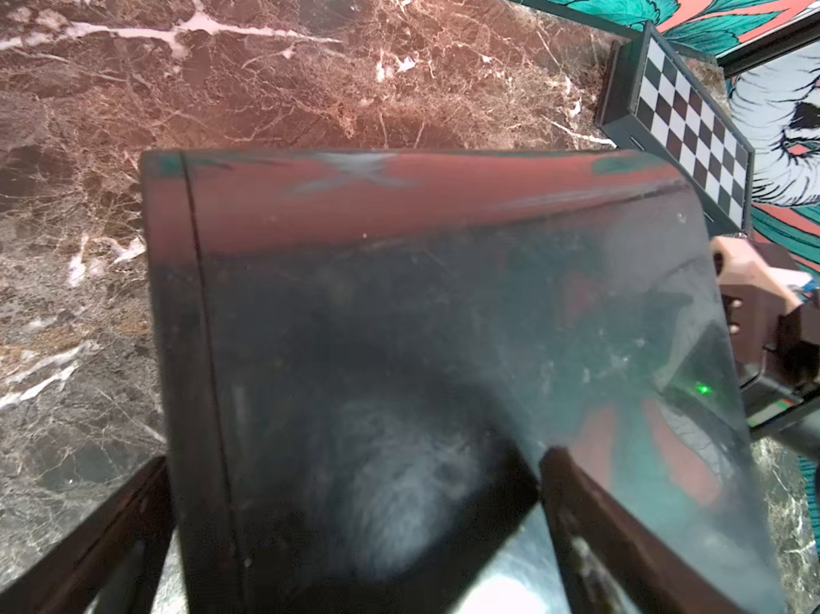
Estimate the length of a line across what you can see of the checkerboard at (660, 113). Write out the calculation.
Actual size ≈ 25.4 cm
Edges: (612, 62), (748, 207)
Size in pixels = √((748 - 612)² + (207 - 62)²) = 199 px
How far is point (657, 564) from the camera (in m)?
0.061
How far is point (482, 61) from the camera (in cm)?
37.6
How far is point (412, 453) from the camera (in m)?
0.084
